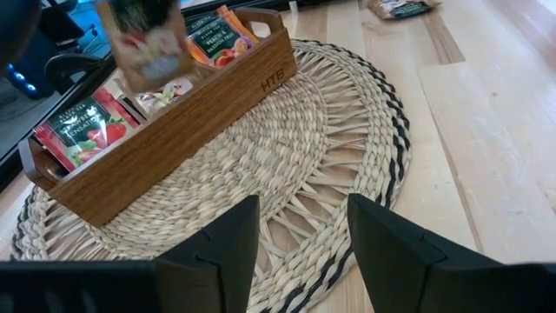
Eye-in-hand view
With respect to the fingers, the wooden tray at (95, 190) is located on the left.
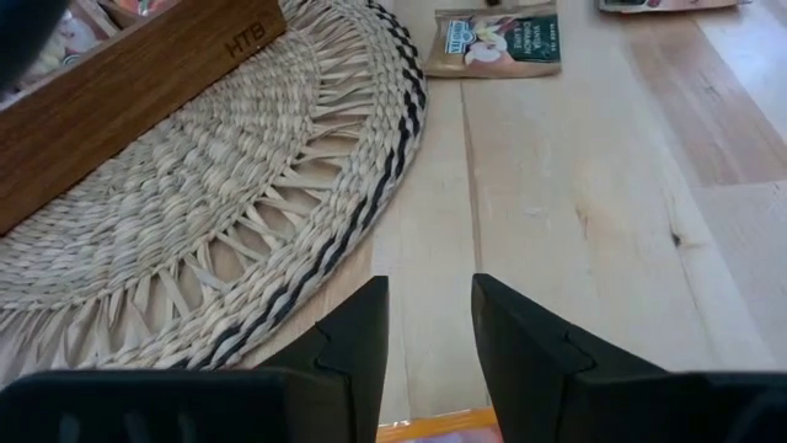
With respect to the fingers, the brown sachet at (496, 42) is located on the right.
